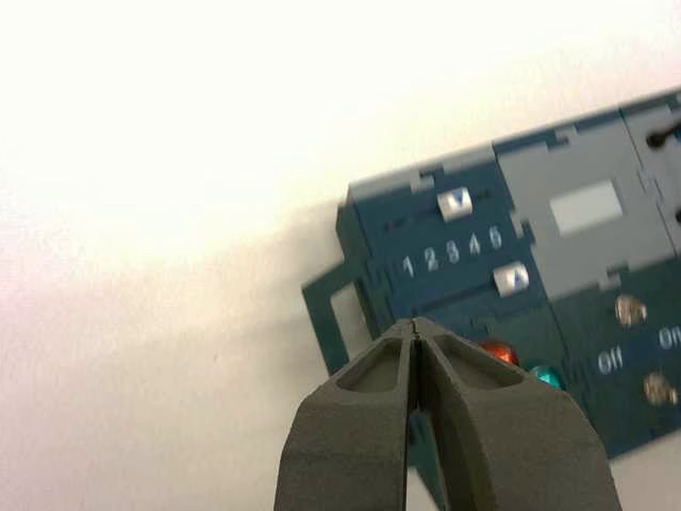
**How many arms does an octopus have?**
Eight

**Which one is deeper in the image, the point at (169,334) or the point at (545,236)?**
The point at (169,334) is further away.

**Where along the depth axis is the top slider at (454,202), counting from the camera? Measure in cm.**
Looks like 27.9 cm.

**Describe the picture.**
A dark gripper hovers over a pale surface with a blue and grey control panel that has sliders, numbers, coloured domes and on/off labels.

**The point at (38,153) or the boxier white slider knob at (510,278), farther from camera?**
Looks like the point at (38,153).

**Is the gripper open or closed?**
The gripper looks closed, with its fingers together at the tips.

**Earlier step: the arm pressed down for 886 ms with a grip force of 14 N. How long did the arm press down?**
886 ms

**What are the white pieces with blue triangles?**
Slider knobs

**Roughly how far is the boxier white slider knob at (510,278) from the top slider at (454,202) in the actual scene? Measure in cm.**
It's about 5.7 cm.

